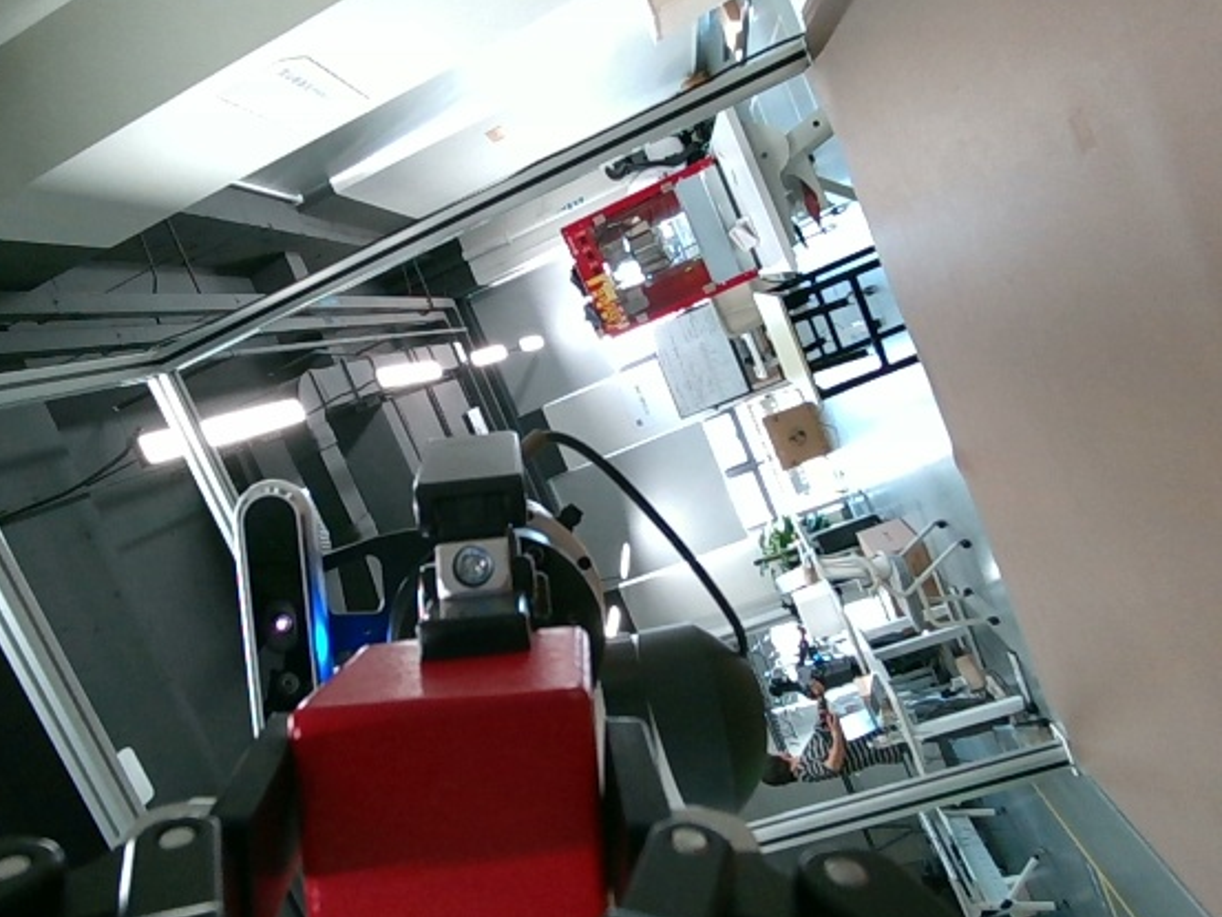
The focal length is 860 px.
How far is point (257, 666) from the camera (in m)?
0.32
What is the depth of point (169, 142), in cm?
303.5
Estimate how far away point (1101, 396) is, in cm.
73.5
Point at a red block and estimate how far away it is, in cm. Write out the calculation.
Pixel: (449, 774)
Endpoints: (304, 825), (597, 799)
Apparent size = √((597 − 304)² + (825 − 799)²) = 294 px
Actual size ≈ 4.8 cm
Depth = focal length × actual size ÷ apparent size = 860 × 4.8 ÷ 294 = 14.0 cm
